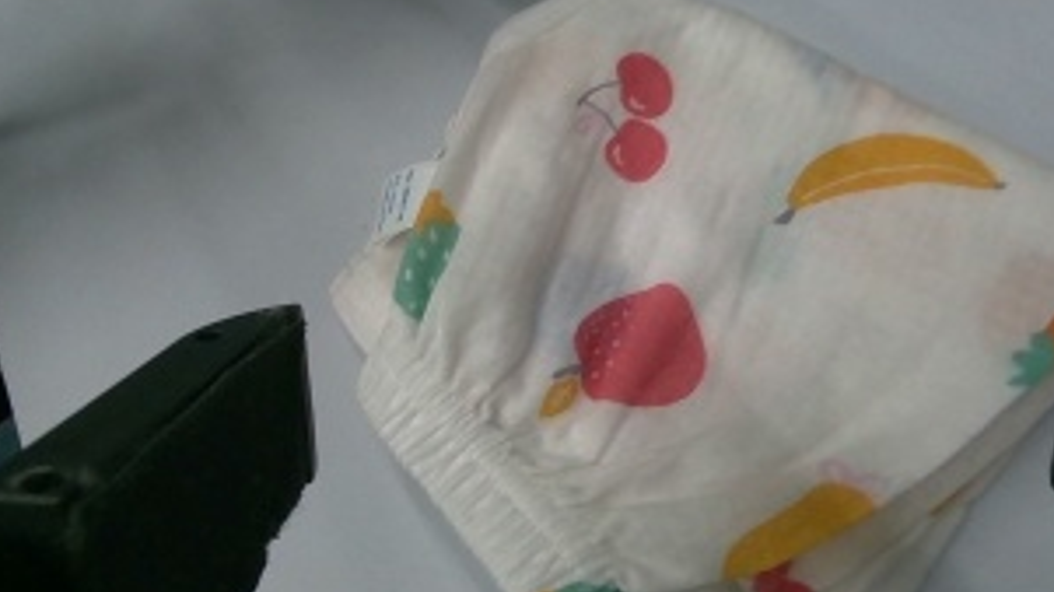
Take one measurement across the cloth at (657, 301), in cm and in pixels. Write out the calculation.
True size ≈ 13.5 cm
Opposite edges: (442, 162), (965, 501)
Size in pixels = √((965 - 442)² + (501 - 162)²) = 623 px
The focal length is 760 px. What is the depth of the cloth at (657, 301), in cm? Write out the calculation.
Distance = focal length × true size / size in pixels = 760 × 13.5 / 623 = 16.5 cm
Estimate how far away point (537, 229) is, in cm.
17.7
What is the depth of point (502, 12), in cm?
24.9
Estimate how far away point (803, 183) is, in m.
0.181
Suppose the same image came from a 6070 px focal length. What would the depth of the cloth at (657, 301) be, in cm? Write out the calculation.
Distance = focal length × true size / size in pixels = 6070 × 13.5 / 623 = 131.5 cm
